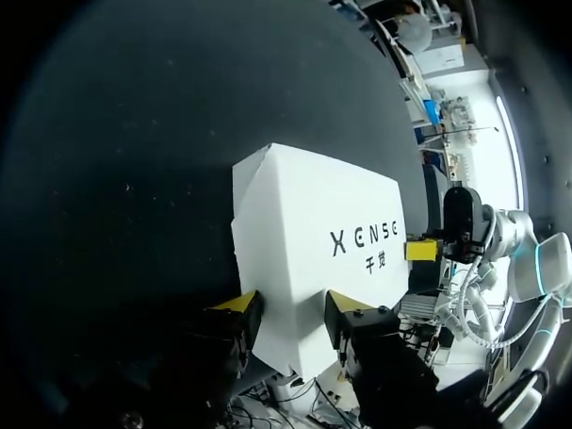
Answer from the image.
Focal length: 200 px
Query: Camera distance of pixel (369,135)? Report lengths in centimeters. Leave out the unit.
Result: 27.2
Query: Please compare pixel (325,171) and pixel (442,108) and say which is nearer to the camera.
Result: pixel (325,171)
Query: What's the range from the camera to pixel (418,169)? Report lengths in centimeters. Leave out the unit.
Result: 49.3
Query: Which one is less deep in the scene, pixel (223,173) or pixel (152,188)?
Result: pixel (152,188)
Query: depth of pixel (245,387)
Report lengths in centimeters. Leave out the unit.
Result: 11.3
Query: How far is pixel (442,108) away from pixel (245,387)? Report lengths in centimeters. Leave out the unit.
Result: 508.6
